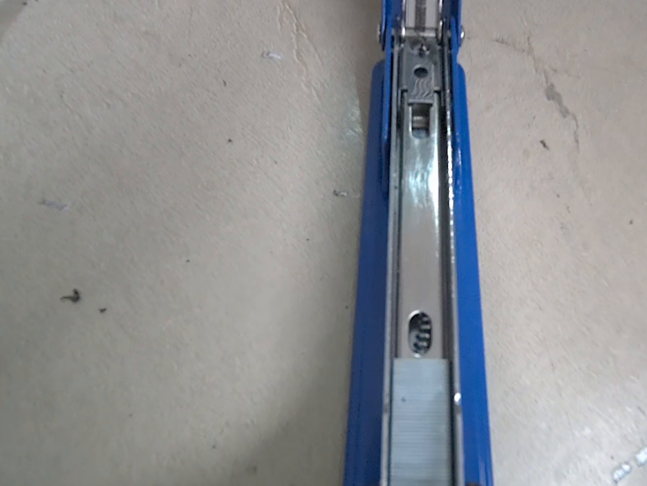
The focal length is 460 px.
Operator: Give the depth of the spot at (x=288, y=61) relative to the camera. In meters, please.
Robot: 0.166 m
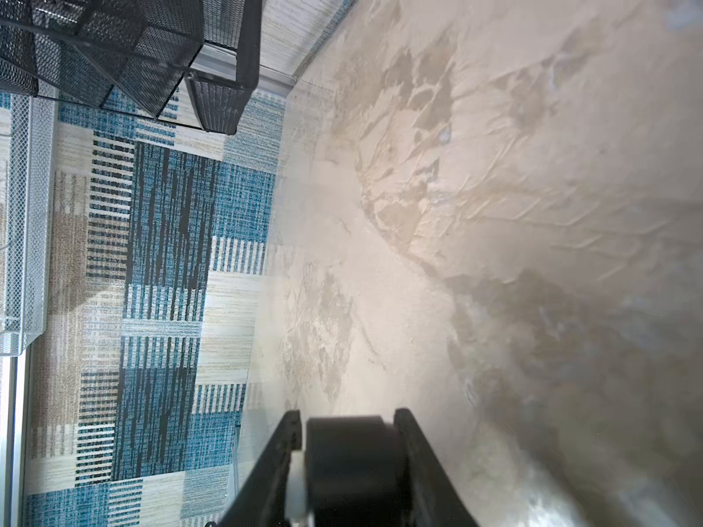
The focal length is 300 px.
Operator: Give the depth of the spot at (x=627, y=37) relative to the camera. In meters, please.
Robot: 0.076 m
